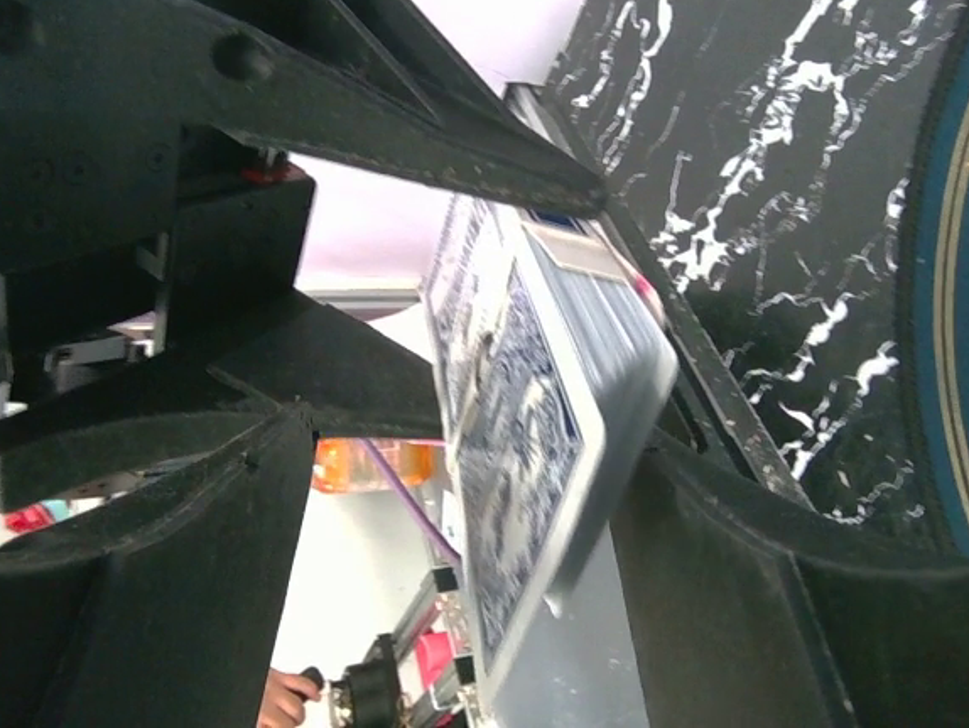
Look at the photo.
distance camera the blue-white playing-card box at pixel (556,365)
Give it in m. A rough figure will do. 0.10
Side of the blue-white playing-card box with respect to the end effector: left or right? right
